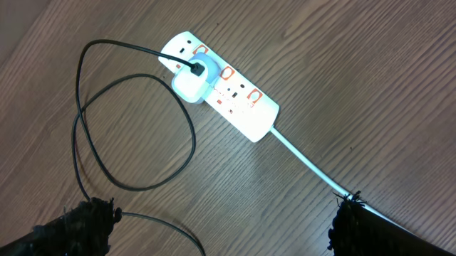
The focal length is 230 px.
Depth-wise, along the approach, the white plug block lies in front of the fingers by 24.8cm.
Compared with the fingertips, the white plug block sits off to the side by 2.6cm to the right.
